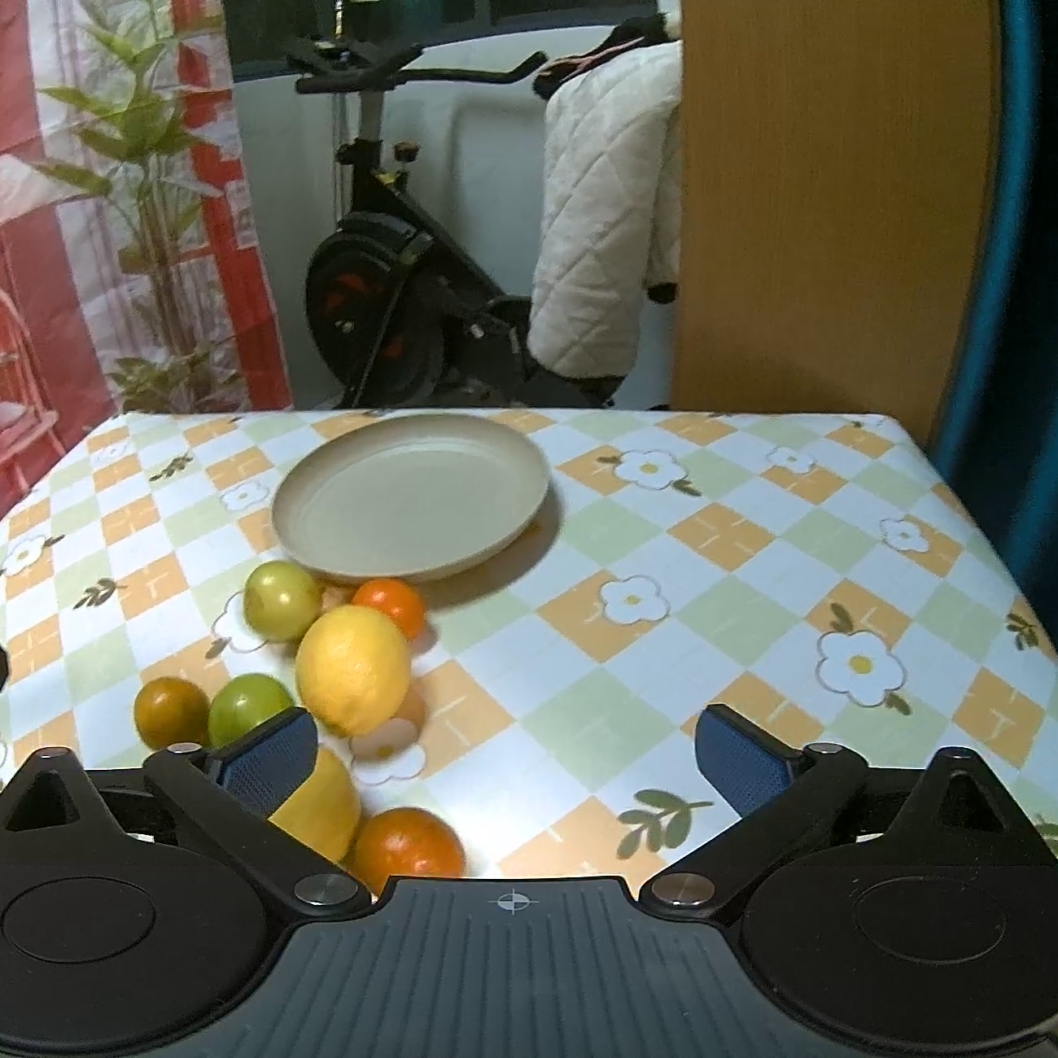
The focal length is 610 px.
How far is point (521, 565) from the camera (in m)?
0.382
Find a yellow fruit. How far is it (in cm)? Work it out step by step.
Pixel: (355, 659)
Edge pixels: (311, 626), (396, 711)
Size in the image = sqrt((396 - 311)^2 + (711 - 626)^2) = 120 px
Physical size ≈ 5.7 cm
Depth = focal length * physical size / size in the image = 610 * 5.7 / 120 = 29.0 cm
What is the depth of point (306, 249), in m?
1.420
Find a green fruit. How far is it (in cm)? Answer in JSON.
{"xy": [282, 596], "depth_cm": 32.0}
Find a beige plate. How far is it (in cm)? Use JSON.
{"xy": [413, 497], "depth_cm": 43.6}
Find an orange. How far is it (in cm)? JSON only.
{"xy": [409, 842], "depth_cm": 21.1}
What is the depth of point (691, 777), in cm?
26.3
